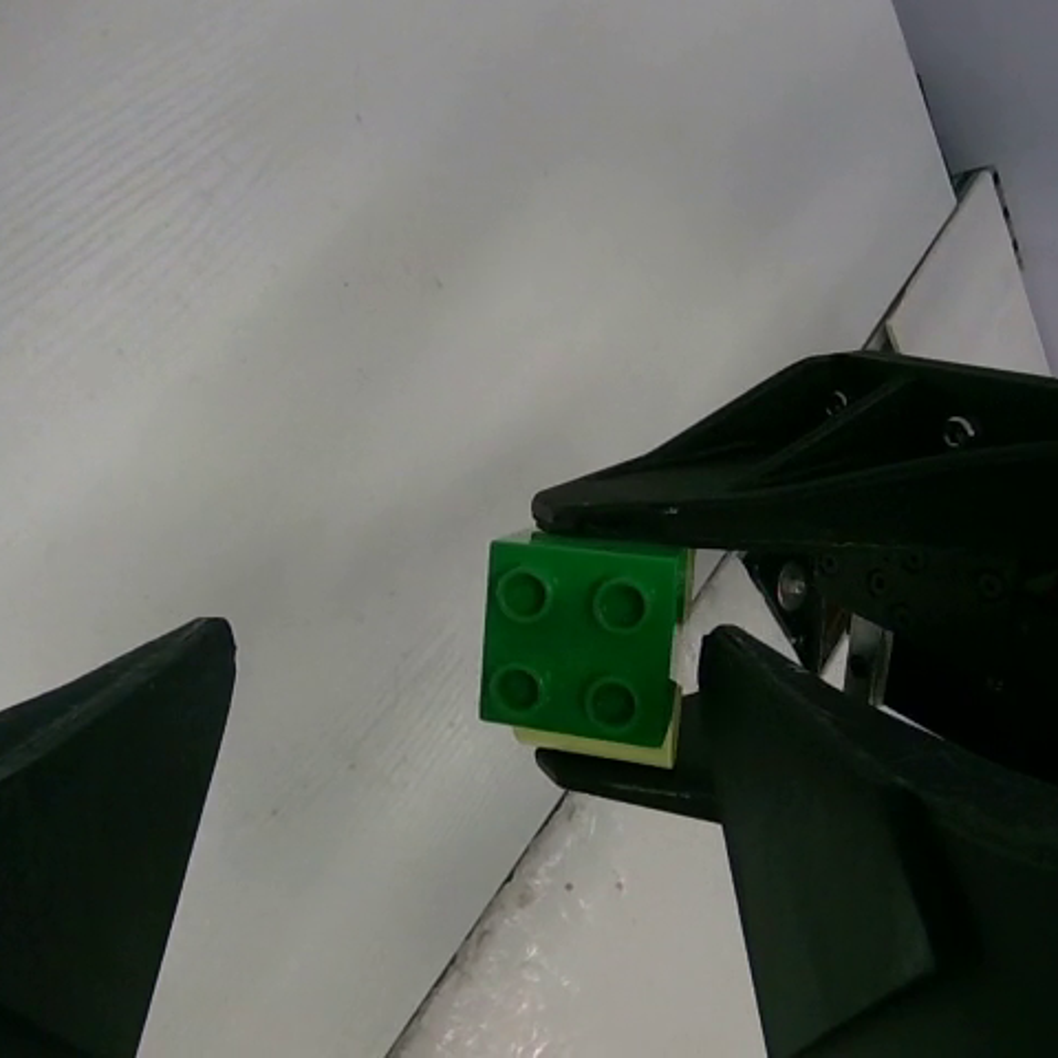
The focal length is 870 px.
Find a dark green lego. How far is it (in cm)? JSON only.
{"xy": [585, 616], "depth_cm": 14.4}
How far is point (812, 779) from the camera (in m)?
0.097
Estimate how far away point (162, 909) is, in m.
0.120
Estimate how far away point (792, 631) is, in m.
0.505
